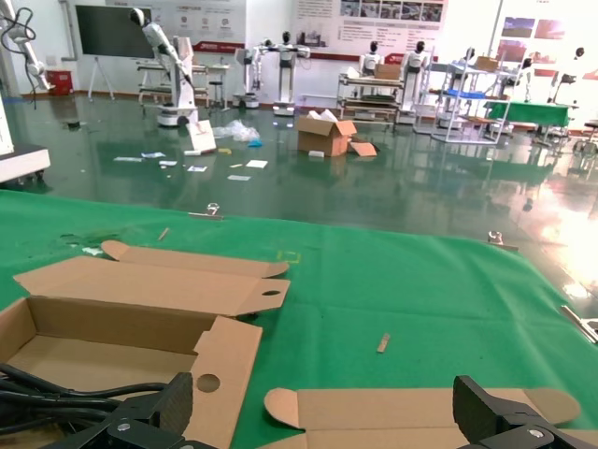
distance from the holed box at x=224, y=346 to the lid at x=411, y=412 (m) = 0.2
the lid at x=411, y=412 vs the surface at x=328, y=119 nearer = lid at x=411, y=412
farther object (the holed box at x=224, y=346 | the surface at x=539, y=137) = surface at x=539, y=137
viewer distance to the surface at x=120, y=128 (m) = 4.4
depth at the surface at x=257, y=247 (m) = 0.7
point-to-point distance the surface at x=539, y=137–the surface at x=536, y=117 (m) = 1.0
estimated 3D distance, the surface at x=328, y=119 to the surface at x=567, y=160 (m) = 2.9
